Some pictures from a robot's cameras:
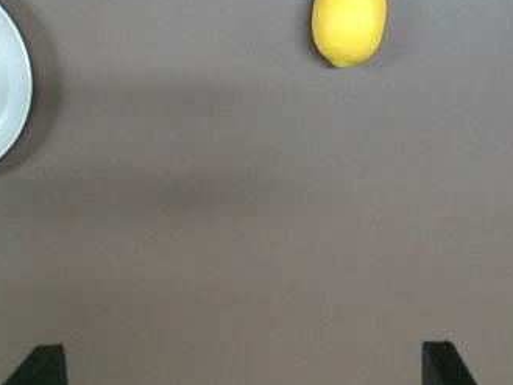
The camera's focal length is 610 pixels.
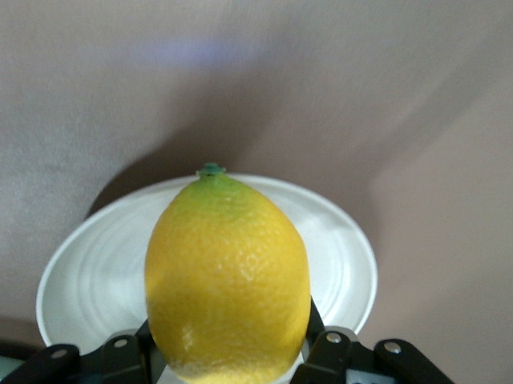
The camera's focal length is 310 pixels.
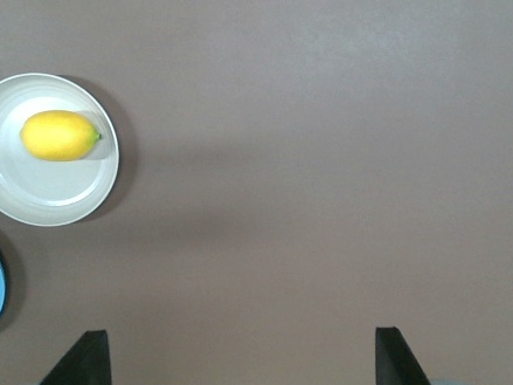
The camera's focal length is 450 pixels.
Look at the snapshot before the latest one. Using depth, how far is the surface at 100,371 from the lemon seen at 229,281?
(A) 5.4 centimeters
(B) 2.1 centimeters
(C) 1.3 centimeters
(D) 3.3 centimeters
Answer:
A
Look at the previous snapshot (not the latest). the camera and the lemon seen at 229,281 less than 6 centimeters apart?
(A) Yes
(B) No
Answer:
B
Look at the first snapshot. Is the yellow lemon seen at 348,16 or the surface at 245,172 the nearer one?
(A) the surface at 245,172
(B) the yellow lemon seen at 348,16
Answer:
B
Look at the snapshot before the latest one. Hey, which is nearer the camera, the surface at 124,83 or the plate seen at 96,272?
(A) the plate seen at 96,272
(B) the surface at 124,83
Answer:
B
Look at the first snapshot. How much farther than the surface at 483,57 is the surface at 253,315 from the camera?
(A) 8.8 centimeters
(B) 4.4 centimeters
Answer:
A
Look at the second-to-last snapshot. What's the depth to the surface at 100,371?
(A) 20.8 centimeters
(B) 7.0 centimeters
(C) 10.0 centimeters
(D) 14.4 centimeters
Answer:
C
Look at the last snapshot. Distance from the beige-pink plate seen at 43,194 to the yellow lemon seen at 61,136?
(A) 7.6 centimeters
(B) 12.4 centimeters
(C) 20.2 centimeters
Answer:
B
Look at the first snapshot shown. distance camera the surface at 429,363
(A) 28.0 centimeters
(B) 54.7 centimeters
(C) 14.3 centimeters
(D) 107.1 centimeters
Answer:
C
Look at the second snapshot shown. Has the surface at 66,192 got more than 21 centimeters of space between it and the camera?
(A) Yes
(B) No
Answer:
B
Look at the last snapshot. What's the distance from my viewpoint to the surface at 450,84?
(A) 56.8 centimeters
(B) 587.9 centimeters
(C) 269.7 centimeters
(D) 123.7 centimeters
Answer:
A
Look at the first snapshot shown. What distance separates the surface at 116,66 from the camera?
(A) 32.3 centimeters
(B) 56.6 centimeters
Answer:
B
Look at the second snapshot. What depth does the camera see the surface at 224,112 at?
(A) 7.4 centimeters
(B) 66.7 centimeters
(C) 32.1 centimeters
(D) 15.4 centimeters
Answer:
D
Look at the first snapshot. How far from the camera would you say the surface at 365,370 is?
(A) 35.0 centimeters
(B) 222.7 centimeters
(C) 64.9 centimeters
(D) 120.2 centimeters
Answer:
C
